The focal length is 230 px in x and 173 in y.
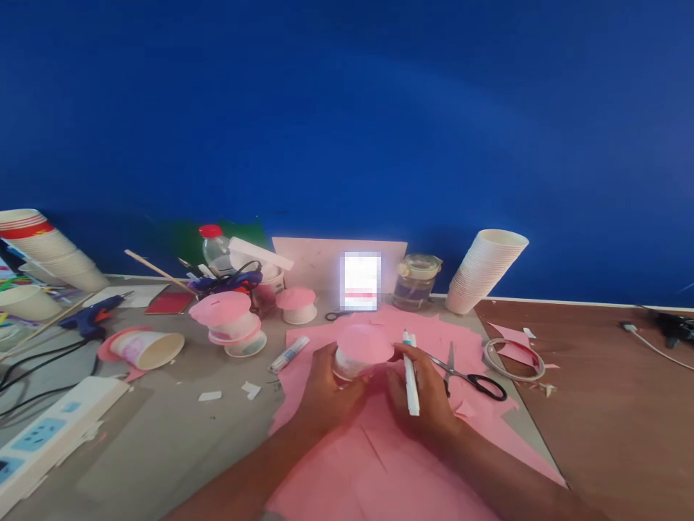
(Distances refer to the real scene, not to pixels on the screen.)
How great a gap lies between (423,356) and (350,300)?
22.9cm

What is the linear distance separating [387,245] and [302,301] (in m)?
0.214

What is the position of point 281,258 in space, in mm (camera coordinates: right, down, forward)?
(-131, -4, 460)

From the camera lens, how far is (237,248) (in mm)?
414

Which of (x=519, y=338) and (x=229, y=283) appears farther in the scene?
(x=519, y=338)

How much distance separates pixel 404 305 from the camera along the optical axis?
1.588ft

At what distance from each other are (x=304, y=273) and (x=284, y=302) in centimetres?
11.3

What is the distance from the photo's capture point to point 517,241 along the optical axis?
0.343m

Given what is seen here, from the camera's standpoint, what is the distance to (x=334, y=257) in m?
0.471

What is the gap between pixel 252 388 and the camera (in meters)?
0.345

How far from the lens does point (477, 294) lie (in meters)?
0.428

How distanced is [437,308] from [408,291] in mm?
111

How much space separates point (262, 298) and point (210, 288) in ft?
0.490

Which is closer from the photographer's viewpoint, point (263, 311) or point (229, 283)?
point (229, 283)

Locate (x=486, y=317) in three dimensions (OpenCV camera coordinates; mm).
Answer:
(289, 157, 471)

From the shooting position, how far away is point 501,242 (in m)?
0.340

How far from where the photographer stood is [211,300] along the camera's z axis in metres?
0.329

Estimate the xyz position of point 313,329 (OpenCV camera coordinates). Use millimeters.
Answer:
(-64, 177, 444)

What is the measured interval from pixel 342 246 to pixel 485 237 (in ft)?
0.798

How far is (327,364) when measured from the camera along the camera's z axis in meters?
0.309
